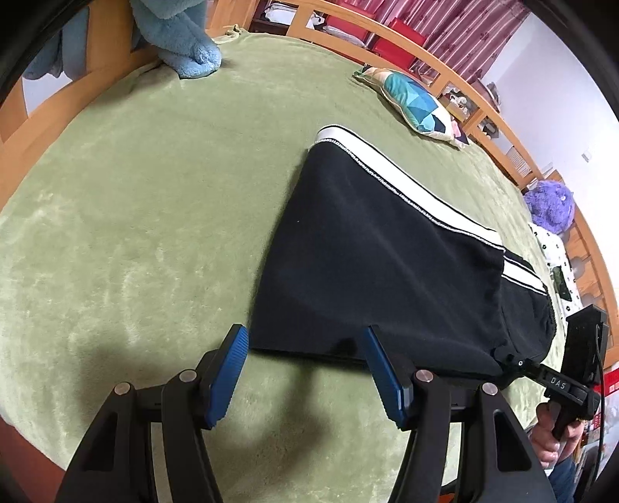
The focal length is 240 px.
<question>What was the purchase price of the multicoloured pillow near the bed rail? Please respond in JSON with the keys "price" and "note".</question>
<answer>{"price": null, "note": "The purchase price cannot be determined from the photograph."}</answer>
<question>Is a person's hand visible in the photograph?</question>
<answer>Yes, part of a hand is visible at the lower right.</answer>
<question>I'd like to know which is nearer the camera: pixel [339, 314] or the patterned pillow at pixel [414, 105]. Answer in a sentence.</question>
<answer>The closer one is pixel [339, 314].</answer>
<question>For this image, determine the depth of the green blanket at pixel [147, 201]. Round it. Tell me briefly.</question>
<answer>0.17 m from the camera.</answer>
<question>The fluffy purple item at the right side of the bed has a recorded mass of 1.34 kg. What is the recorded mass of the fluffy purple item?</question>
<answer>1.34 kg</answer>
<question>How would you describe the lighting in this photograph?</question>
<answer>Bright and clear</answer>
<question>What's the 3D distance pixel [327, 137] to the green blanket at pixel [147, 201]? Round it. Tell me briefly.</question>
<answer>Just about 0.19 m.</answer>
